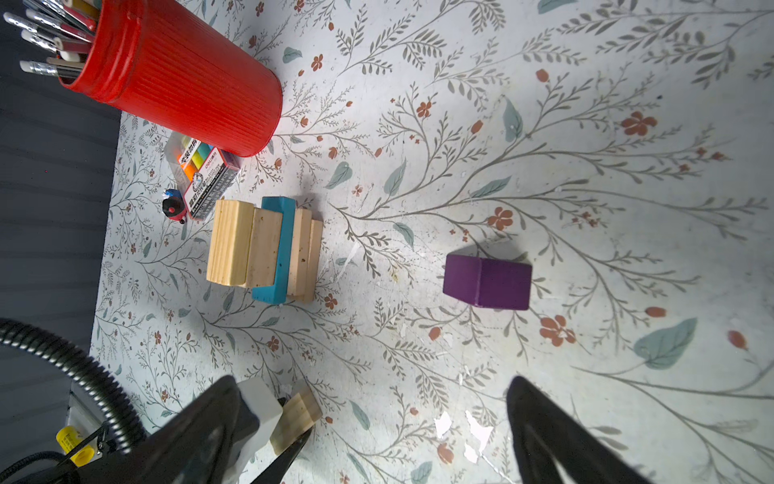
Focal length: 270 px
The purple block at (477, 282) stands 3 centimeters high.
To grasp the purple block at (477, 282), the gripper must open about 3 centimeters.
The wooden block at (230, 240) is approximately 3 centimeters in width.
